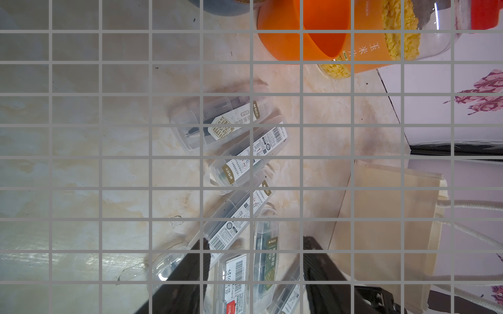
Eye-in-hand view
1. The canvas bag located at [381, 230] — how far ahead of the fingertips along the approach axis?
0.178 m
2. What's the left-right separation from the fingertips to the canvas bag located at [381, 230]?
0.250 m right
